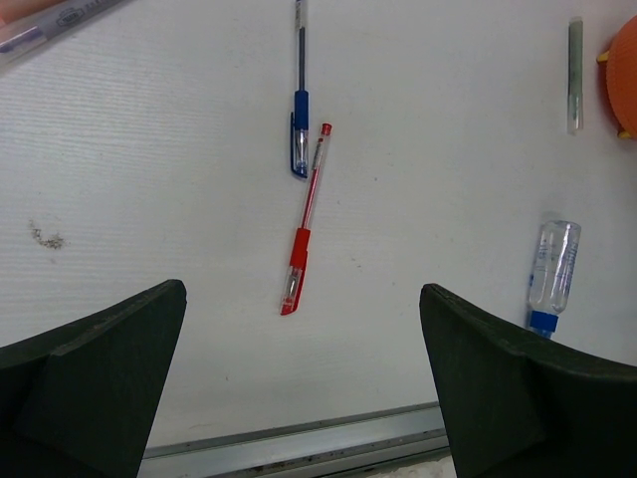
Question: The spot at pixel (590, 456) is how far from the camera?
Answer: approximately 6.1 cm

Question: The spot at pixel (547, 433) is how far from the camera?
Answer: approximately 6.8 cm

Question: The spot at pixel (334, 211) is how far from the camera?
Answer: approximately 30.6 cm

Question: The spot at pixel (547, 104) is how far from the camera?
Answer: approximately 39.2 cm

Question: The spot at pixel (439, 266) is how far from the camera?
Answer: approximately 34.2 cm

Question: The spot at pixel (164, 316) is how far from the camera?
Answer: approximately 13.1 cm

